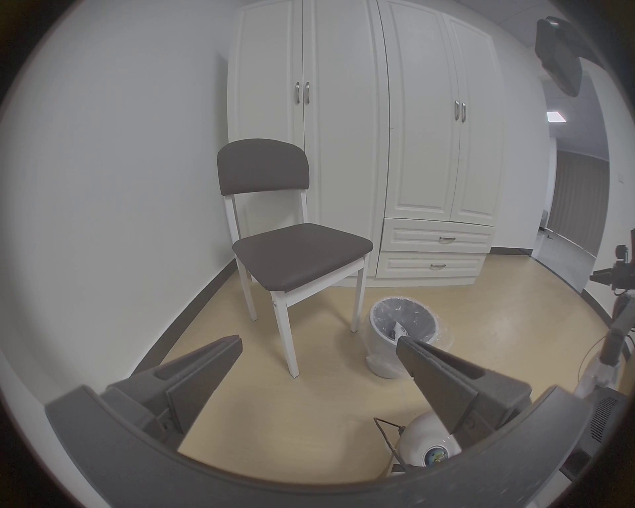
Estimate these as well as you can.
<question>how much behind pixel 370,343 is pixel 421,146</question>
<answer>around 185 millimeters</answer>
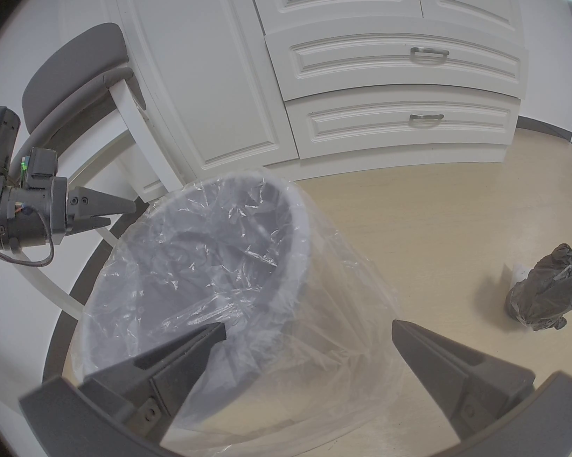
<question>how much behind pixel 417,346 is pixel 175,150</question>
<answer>around 529 millimeters</answer>
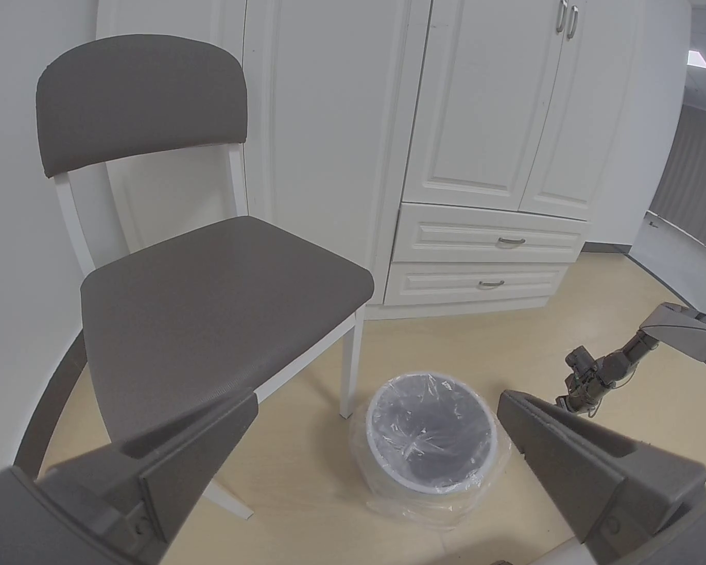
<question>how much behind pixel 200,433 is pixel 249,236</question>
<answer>around 420 millimeters</answer>
